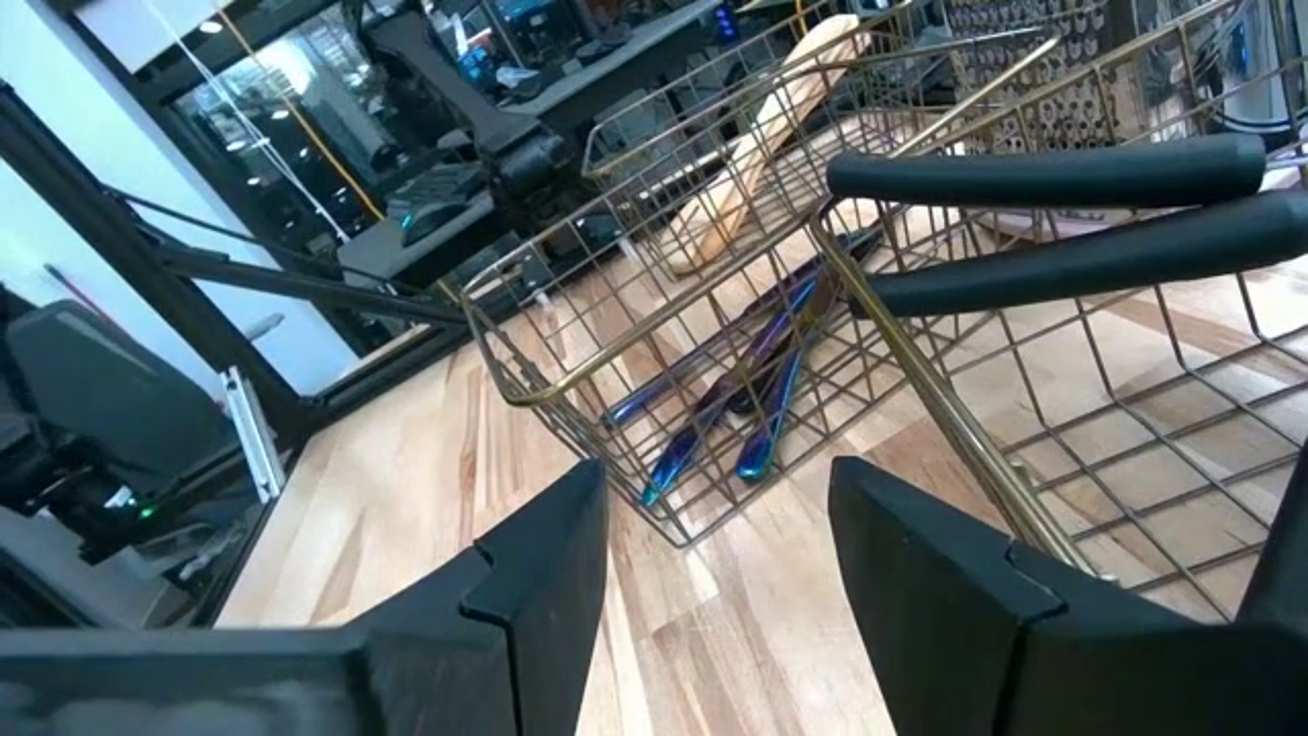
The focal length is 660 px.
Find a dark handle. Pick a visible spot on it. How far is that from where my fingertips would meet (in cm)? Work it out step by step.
Where the fingertips would meet: pixel (730, 482), depth ≈ 10.9 cm
Dark handle: pixel (1237, 236), depth ≈ 16.7 cm
Ahead = object depth - fingertip depth = 16.7 - 10.9 = 5.8 cm
Right of the fingertips ≈ 13.6 cm
Down from the fingertips ≈ -5.3 cm
Total distance = √(ahead² + right² + down²) = √(5.8² + 13.6² + (-5.3)²) = 15.7 cm
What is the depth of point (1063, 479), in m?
0.251
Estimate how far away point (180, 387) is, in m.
2.475
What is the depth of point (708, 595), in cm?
28.9
